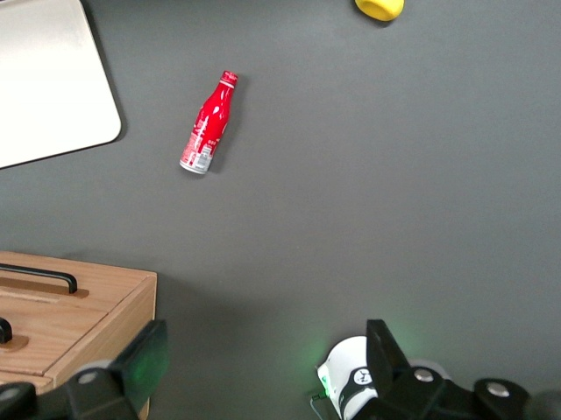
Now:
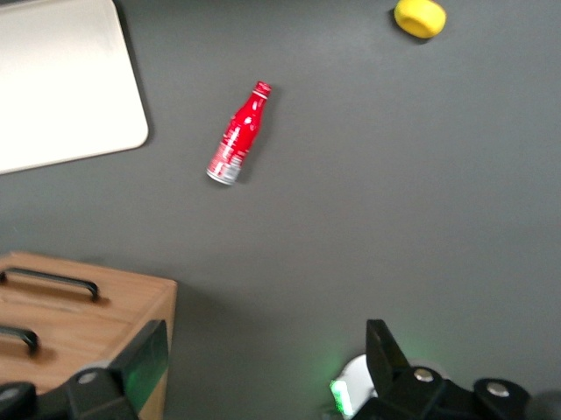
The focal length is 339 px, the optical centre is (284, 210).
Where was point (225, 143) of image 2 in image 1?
[196, 134]
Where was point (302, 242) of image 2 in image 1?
[278, 229]
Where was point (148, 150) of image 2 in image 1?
[122, 144]
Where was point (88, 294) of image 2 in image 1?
[66, 286]
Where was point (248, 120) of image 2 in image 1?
[216, 109]
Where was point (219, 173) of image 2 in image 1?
[191, 163]
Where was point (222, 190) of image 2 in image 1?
[196, 180]
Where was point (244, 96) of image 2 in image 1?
[212, 87]
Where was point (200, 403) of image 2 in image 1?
[187, 395]
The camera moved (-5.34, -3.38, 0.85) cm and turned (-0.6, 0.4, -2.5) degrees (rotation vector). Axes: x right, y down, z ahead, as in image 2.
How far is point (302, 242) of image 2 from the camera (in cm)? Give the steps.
In image 1: (278, 229)
Lens distortion: small
With the camera's turn undone = (278, 229) rotated by (0.6, -0.4, 2.5) degrees = (275, 225)
Shift in x = 275 - 302 = -27 px
Pixels from centre = 275 - 284 = -9 px
Depth = (focal length · move right - pixels from centre · move ahead) / shift = (339 · (-5.34) - (-9) · 0.85) / (-27) = (-1810.26 - (-7.65)) / (-27) = -1802.61 / (-27) = 66.8 cm
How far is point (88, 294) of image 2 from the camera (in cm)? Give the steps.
In image 1: (66, 286)
Lens distortion: small
With the camera's turn undone = (66, 286) rotated by (0.6, -0.4, 2.5) degrees = (60, 273)
Shift in x = 60 - 88 = -28 px
Pixels from centre = 60 - 284 = -224 px
Depth = (focal length · move right - pixels from centre · move ahead) / shift = (339 · (-5.34) - (-224) · 0.85) / (-28) = (-1810.26 - (-190.4)) / (-28) = -1619.86 / (-28) = 57.9 cm
